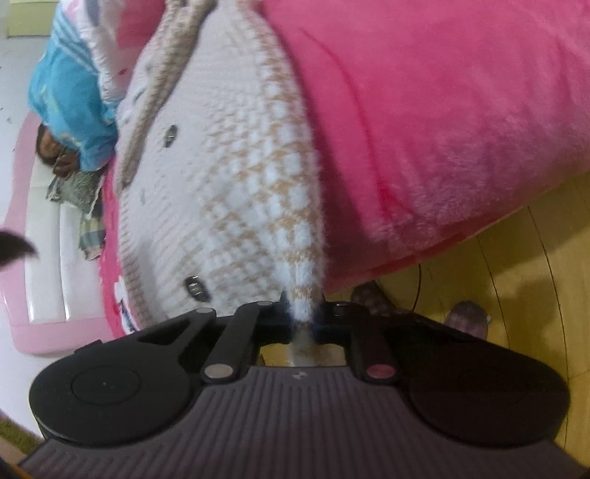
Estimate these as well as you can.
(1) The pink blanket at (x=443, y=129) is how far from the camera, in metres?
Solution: About 0.11 metres.
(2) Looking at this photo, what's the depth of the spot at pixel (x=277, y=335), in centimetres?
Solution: The depth is 9 centimetres.
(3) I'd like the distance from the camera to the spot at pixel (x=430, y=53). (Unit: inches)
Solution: Maybe 4 inches.
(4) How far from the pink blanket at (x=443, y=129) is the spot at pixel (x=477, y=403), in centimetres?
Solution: Around 11 centimetres, point to point.
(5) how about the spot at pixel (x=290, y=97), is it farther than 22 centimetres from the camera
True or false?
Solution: false
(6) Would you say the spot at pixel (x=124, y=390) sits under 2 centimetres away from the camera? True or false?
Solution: false
